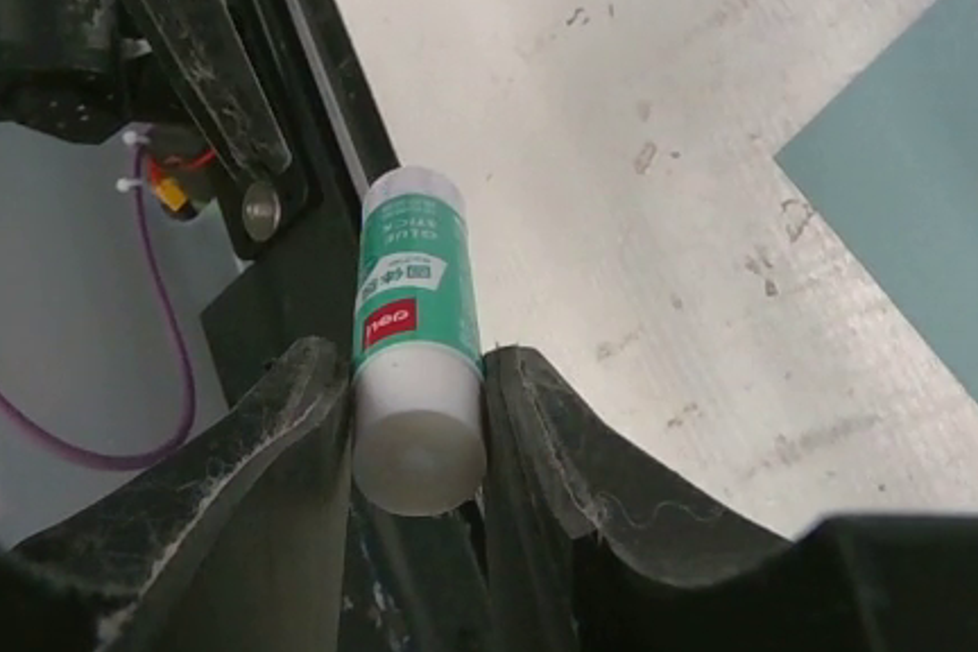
Q1. What's the grasp width for the glue stick in cm? Reply in plain English.
A1. The glue stick has a width of 1.7cm.

